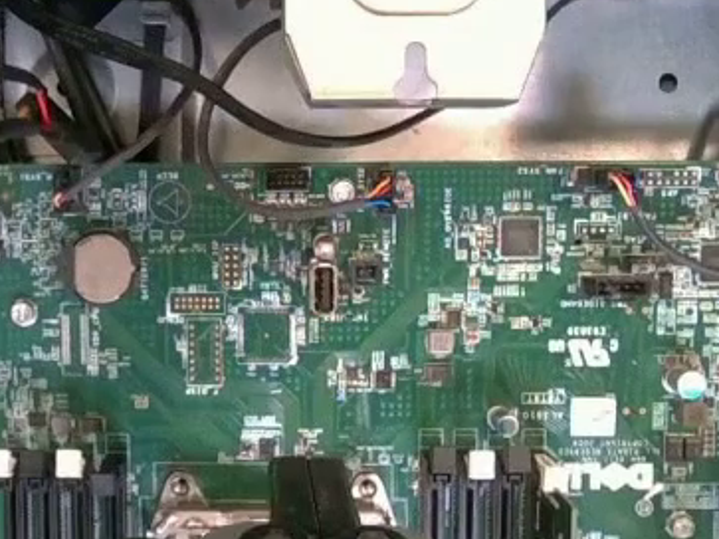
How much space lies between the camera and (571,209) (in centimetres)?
23.7

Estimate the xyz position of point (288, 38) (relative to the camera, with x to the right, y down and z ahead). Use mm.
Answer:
(-13, -43, 143)

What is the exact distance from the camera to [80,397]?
0.227 metres

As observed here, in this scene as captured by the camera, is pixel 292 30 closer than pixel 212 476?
Yes

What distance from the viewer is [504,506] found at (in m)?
0.239

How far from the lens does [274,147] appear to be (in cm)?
23.8

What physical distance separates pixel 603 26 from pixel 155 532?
0.204m

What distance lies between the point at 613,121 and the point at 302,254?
0.344 ft

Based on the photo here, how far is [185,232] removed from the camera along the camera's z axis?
22.6 cm

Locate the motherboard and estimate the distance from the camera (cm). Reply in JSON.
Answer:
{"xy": [272, 329], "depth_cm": 23.1}

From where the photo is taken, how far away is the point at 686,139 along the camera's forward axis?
0.831 ft

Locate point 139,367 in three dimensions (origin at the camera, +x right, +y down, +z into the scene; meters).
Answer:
(-0.066, 0.029, 0.228)

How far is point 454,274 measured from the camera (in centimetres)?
23.5

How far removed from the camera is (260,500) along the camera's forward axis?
23.6 cm

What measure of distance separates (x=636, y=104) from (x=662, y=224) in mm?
39

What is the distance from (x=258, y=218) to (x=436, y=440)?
0.085m

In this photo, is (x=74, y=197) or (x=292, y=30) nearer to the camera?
(x=292, y=30)
